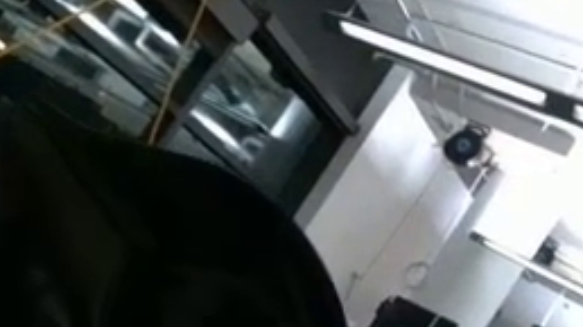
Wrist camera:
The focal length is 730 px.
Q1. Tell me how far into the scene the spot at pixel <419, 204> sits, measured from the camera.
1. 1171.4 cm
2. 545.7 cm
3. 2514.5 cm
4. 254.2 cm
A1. 2

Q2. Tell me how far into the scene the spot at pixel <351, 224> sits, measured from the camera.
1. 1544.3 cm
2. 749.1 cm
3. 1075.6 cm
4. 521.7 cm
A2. 4

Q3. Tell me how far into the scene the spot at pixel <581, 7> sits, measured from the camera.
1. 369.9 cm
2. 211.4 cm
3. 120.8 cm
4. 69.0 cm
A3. 1

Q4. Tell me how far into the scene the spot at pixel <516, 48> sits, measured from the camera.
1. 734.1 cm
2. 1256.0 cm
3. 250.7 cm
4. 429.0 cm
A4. 4

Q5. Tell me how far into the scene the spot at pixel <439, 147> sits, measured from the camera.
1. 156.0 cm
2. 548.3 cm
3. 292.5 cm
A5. 2

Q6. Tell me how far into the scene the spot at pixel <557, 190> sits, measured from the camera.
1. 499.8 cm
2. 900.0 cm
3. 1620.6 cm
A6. 1

